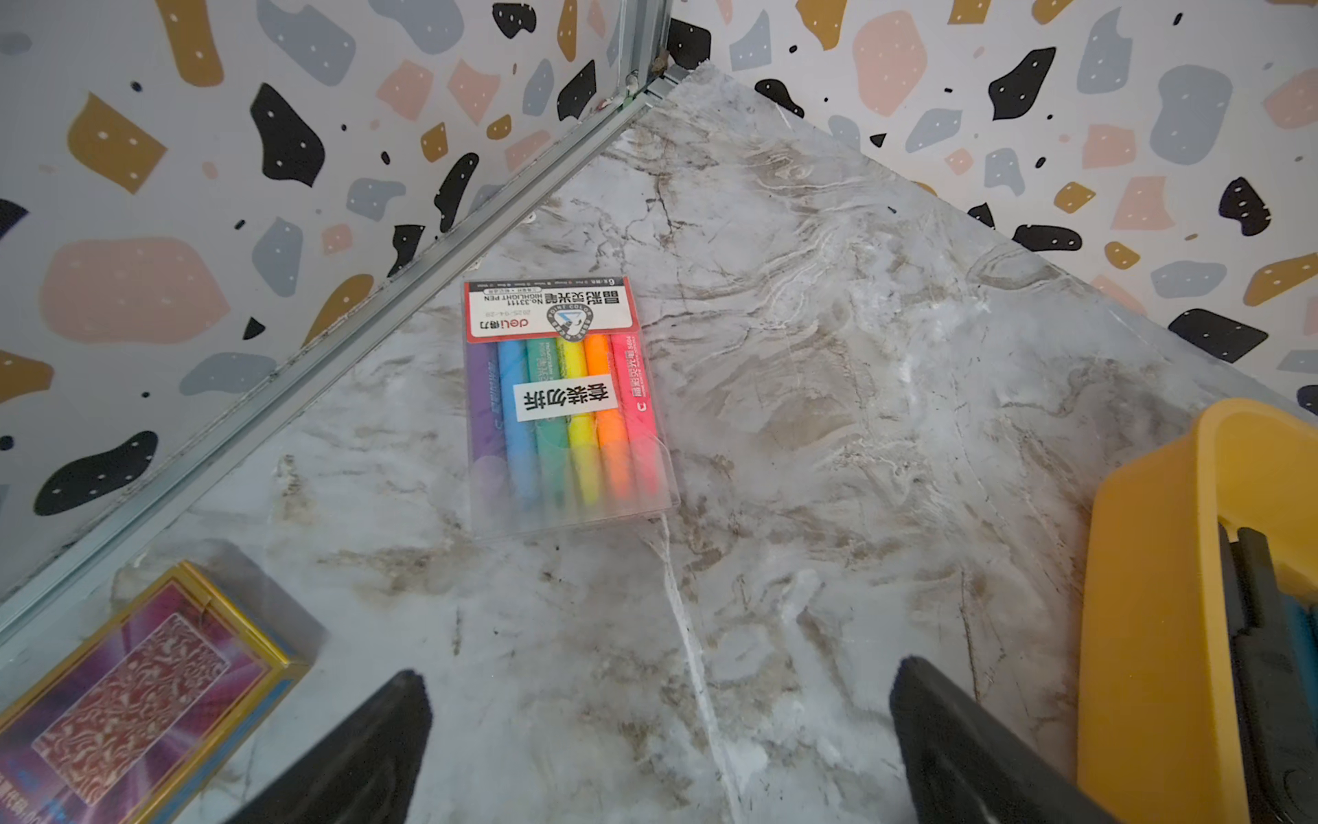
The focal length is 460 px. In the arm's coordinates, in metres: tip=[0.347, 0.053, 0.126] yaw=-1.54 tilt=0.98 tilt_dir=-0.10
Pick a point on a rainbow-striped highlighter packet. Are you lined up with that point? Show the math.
Rainbow-striped highlighter packet: pixel (570, 453)
Where the gripper would land if lowered straight down: (600, 694)
Error right in the picture ≈ -0.021 m
Error up in the picture ≈ 0.095 m
Picture right, in the arm's axes = (cos(yaw), sin(yaw)) = (cos(-1.54), sin(-1.54)) = (0.031, -1.000)
Picture up, in the arm's axes = (-sin(yaw), cos(yaw)) = (1.000, 0.031)
Move = error right × picture right + error up × picture up = -0.021 × (0.031, -1.000) + 0.095 × (1.000, 0.031) = (0.094, 0.024) m
Target = tip + move = (0.347, 0.053) + (0.094, 0.024) = (0.441, 0.077) m
Length of the move = √(0.094² + 0.024²) = 0.097 m
Lined up (within 0.02 m)? 0.097 ≥ 0.02, so no
